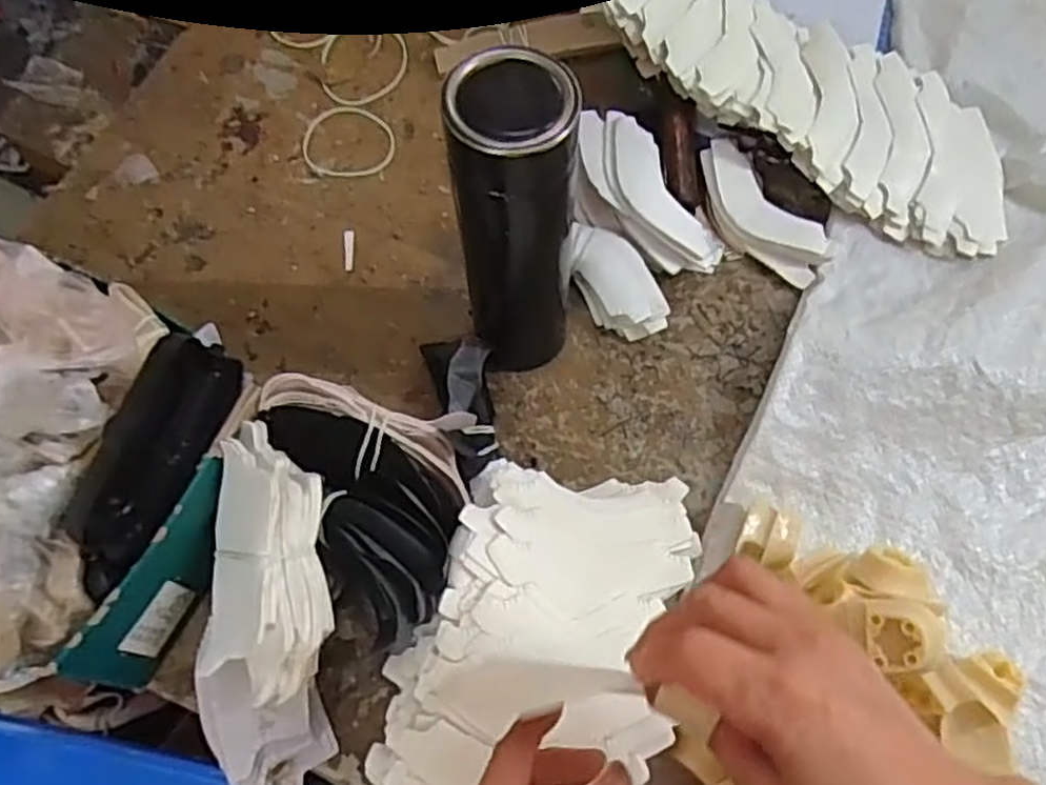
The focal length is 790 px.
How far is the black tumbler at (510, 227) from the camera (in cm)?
45.8
